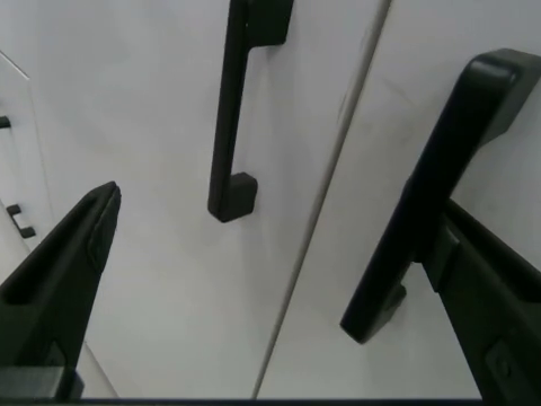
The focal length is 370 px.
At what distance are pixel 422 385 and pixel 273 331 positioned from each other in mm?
76

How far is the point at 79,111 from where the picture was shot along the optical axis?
0.30 meters

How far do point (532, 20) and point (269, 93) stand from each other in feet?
0.28

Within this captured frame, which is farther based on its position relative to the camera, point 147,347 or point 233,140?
point 147,347

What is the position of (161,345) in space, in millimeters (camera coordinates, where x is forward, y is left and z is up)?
(312, 94, -124)

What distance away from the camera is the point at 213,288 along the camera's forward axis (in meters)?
0.22

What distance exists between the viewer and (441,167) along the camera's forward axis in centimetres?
9.4

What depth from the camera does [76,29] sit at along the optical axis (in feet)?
0.84

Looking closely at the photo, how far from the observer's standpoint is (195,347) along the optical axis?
0.26 m

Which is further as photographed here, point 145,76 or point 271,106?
point 145,76

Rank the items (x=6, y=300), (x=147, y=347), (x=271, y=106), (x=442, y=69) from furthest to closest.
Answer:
1. (x=147, y=347)
2. (x=271, y=106)
3. (x=442, y=69)
4. (x=6, y=300)

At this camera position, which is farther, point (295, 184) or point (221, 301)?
point (221, 301)

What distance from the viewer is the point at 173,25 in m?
0.18

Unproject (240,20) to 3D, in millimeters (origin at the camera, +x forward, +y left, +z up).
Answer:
(125, 10, 62)

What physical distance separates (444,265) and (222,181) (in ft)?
0.30

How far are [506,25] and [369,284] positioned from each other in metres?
0.07

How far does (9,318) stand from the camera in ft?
0.22

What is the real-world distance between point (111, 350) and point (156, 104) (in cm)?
37.2

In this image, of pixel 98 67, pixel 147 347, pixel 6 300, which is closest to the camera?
pixel 6 300

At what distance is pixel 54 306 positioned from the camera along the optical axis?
0.07 meters

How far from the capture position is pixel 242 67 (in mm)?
135

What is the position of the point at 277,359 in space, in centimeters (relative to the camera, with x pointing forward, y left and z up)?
(19.5, -0.3, -8.2)

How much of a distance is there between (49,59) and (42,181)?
21.1cm
